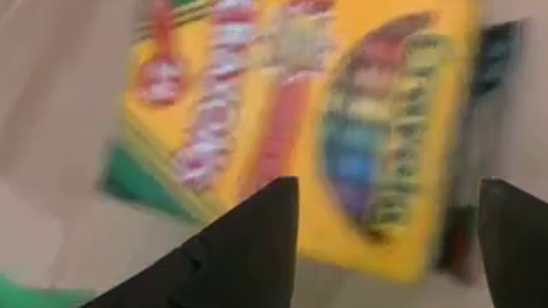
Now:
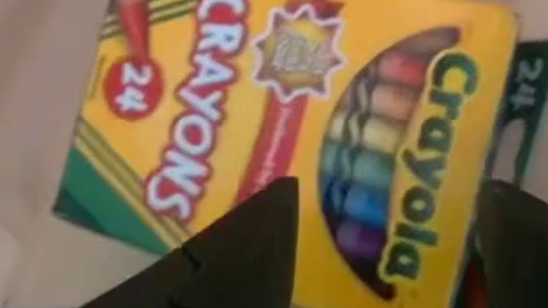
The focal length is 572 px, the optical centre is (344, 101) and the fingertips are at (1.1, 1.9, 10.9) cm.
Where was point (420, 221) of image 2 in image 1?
[405, 176]
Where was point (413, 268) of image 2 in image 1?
[400, 216]
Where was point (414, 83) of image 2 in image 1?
[394, 61]
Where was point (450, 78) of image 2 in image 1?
[422, 55]
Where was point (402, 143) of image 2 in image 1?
[386, 112]
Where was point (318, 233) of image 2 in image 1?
[317, 194]
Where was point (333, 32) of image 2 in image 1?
[327, 23]
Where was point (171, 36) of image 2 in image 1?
[193, 35]
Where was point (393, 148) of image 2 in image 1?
[378, 117]
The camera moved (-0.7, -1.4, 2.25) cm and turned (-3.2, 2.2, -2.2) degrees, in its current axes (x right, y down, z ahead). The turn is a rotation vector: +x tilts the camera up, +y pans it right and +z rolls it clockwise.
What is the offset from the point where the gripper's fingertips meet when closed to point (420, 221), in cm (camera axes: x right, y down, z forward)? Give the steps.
Match in image 1: (405, 176)
Lens distortion: small
With the camera's turn undone = (405, 176) rotated by (3.2, -2.2, 2.2) degrees = (380, 145)
Shift in y = 145 - 221 = -76 px
Pixels from centre = 145 - 101 = 44 px
Depth = (focal length * move down - pixels from centre * move ahead) / shift = (572 * (-1.4) - 44 * 2.25) / (-76) = (-800.8 - 99) / (-76) = -899.8 / (-76) = 11.8 cm
Right of the camera = (x - centre x) * depth / focal length = (420 - 344) * 11.8 / 572 = 1.6 cm
Down from the camera = (y - centre y) * depth / focal length = (221 - 101) * 11.8 / 572 = 2.5 cm
Offset = (right, down, depth) - fingertips = (1.6, 2.5, 11.8) - (1.1, 1.9, 10.9) = (0.5, 0.6, 0.9) cm
Would the fingertips close on that exact spot? maybe
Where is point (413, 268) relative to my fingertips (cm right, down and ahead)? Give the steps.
Match in image 1: (400, 216)
Lens distortion: small
With the camera's turn undone = (400, 216) rotated by (3.2, -2.2, 2.2) degrees = (374, 184)
Shift in y = 184 - 268 = -84 px
Pixels from centre = 184 - 101 = 83 px
Depth = (focal length * move down - pixels from centre * move ahead) / shift = (572 * (-1.4) - 83 * 2.25) / (-84) = (-800.8 - 186.75) / (-84) = -987.55 / (-84) = 11.8 cm
Right of the camera = (x - centre x) * depth / focal length = (413 - 344) * 11.8 / 572 = 1.4 cm
Down from the camera = (y - centre y) * depth / focal length = (268 - 101) * 11.8 / 572 = 3.4 cm
Offset = (right, down, depth) - fingertips = (1.4, 3.4, 11.8) - (1.1, 1.9, 10.9) = (0.3, 1.5, 0.9) cm
Would the fingertips close on that exact spot? no
